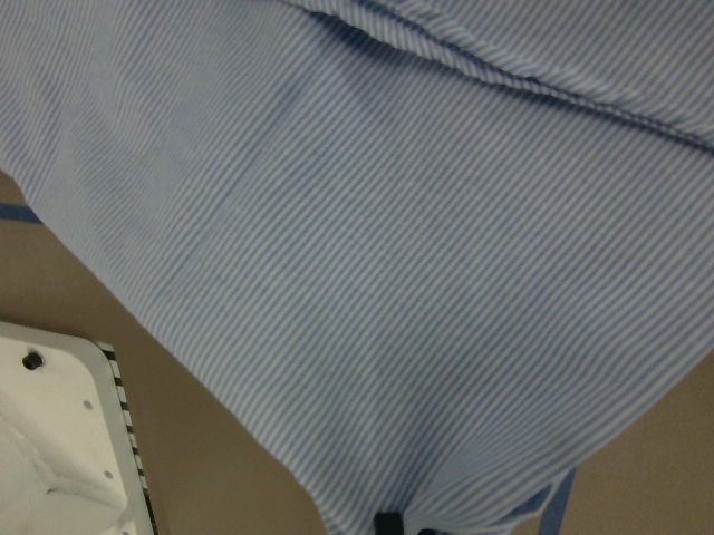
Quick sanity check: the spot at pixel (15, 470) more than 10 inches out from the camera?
yep

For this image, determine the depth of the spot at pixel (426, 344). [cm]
17.5 centimetres

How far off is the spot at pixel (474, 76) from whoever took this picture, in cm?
18.3 centimetres

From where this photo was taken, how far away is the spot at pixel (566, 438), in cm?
16.5 centimetres

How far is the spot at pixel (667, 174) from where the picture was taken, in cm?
17.4 centimetres

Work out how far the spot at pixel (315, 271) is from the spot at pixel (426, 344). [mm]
46 millimetres

